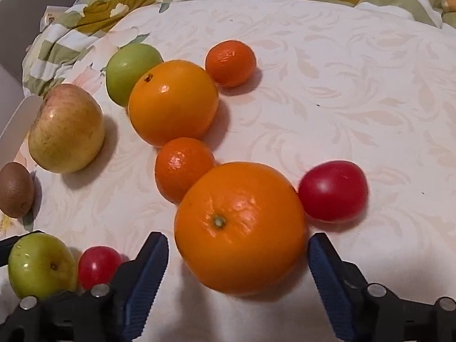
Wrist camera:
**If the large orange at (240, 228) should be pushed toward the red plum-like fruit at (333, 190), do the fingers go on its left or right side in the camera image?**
left

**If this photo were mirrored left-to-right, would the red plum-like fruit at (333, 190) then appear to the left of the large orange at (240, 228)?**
yes

